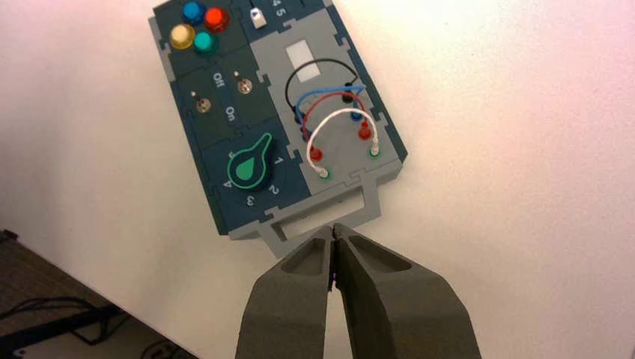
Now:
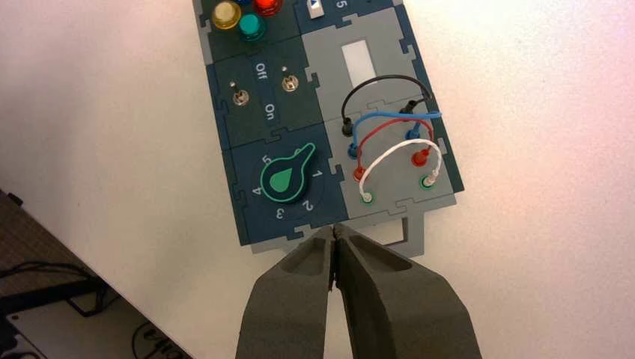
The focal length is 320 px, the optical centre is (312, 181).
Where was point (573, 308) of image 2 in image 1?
[530, 249]
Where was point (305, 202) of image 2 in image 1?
[271, 187]
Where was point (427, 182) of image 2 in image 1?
[373, 152]
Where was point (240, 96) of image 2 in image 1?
[203, 103]
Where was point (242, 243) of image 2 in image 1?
[220, 232]
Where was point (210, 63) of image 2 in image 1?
[173, 80]
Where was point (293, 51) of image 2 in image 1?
[244, 59]
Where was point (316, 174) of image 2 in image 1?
[277, 161]
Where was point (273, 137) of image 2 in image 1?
[236, 135]
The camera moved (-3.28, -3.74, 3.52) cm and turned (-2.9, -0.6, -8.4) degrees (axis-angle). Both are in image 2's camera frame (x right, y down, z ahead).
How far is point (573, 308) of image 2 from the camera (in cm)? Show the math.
In image 1: (530, 249)
Lens distortion: small
With the camera's turn undone = (530, 249) rotated by (2.9, 0.6, 8.4) degrees = (521, 264)
Shift in x = 521 - 573 = -52 px
Pixels from centre = 521 - 312 = 209 px
Depth = (focal length * move right - pixels from centre * move ahead) / shift = (320 * (-3.28) - 209 * 3.52) / (-52) = (-1049.6 - 735.68) / (-52) = -1785.28 / (-52) = 34.3 cm
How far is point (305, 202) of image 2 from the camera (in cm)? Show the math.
In image 1: (271, 187)
Lens distortion: small
With the camera's turn undone = (271, 187) rotated by (2.9, 0.6, 8.4) degrees = (275, 165)
Shift in y = 165 - 202 = -37 px
Pixels from centre = 165 - 181 = -16 px
Depth = (focal length * move down - pixels from centre * move ahead) / shift = (320 * (-3.74) - (-16) * 3.52) / (-37) = (-1196.8 - (-56.32)) / (-37) = -1140.48 / (-37) = 30.8 cm
